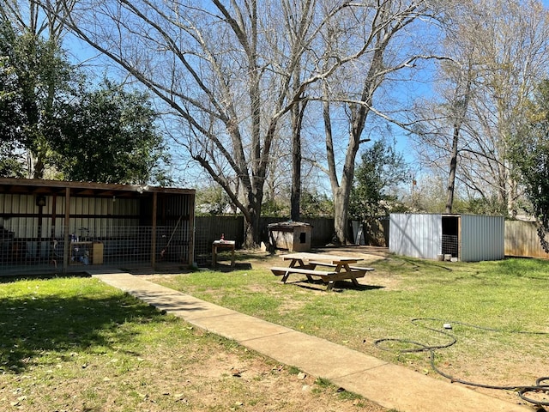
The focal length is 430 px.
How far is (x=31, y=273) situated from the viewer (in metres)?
10.5

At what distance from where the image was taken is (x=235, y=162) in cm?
1738

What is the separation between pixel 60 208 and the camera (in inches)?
543

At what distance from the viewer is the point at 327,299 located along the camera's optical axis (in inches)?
319

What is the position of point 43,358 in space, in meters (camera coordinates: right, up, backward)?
(-2.38, -1.56, -4.38)

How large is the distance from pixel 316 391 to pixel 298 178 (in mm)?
17512

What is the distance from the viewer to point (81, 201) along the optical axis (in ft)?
46.3

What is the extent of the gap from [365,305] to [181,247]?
7907 mm

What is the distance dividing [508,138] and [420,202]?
17.3 metres

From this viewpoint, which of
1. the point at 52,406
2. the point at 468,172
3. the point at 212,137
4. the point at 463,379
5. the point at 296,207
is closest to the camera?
the point at 52,406

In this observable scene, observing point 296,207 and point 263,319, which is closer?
point 263,319

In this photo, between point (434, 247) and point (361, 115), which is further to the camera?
point (361, 115)

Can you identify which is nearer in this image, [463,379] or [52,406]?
[52,406]

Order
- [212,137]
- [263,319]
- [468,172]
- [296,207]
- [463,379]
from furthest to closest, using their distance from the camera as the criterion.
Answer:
[468,172], [296,207], [212,137], [263,319], [463,379]

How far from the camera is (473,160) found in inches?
1098

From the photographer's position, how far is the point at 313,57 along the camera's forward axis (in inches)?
598

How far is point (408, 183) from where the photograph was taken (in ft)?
92.1

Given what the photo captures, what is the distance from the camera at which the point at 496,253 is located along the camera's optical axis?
17.4 m

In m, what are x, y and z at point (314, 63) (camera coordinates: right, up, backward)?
(1.41, 5.04, -15.05)

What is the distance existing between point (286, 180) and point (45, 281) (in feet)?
79.8

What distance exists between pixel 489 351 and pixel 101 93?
559 inches

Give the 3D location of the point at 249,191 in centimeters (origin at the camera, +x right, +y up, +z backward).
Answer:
(-109, 61, -1844)

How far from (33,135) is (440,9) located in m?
13.5
